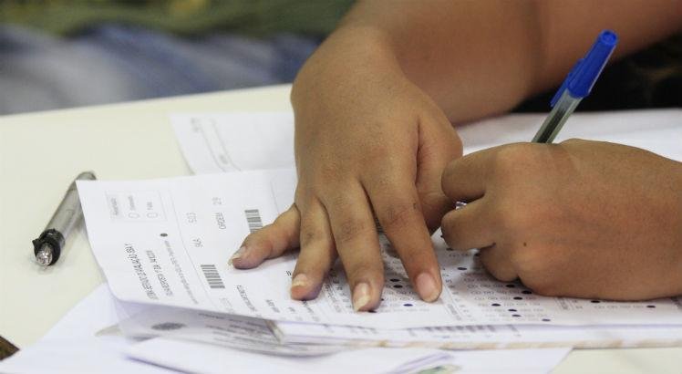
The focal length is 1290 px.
1. Work out how far the blue pen seen at x=576, y=86 is from the camera's viewpoint.
77.8 centimetres
2. please estimate depth for the black pen seen at x=60, y=224
85.0 centimetres
